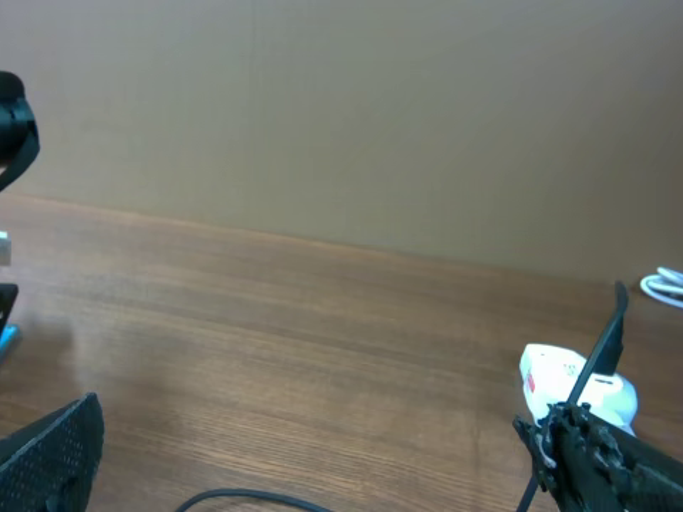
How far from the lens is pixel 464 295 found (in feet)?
1.81

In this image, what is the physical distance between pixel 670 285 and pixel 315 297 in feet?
1.52

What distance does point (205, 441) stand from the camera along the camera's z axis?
0.31m

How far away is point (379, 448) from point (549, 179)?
420 millimetres

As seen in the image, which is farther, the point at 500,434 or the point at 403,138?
the point at 403,138

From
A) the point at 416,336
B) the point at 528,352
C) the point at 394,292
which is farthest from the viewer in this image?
the point at 394,292

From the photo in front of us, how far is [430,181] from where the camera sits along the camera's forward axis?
1.990ft

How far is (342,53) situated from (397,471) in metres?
0.46

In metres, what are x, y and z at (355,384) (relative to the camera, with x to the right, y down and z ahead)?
(0.011, 0.107, 0.385)

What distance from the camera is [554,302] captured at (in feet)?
1.83

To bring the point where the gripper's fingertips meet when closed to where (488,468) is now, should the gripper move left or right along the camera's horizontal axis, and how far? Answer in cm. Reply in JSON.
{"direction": "right", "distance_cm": 10.5}

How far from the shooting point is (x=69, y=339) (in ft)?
1.29

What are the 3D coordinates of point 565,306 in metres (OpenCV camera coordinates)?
(0.265, 0.060, 0.554)

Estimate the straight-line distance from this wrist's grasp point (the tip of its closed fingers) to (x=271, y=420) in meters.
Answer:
0.26

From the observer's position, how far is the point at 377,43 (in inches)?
21.50

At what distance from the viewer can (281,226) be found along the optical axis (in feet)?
2.17

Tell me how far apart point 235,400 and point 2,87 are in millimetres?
275

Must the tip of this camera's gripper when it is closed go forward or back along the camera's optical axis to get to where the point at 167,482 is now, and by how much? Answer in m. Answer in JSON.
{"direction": "forward", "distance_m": 0.186}

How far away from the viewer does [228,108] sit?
0.60 metres

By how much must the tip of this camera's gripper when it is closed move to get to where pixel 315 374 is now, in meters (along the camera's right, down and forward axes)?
(-0.019, 0.066, 0.295)

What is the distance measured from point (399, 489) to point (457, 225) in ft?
1.31

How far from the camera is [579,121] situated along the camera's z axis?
0.55 m

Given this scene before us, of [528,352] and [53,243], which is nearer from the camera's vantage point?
[528,352]

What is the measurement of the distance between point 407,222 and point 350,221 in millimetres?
78

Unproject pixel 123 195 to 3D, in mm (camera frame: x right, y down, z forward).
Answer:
(-326, -90, 675)

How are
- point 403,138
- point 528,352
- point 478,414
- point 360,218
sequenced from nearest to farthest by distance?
point 478,414 < point 528,352 < point 403,138 < point 360,218

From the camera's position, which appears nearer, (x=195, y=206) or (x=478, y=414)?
(x=478, y=414)
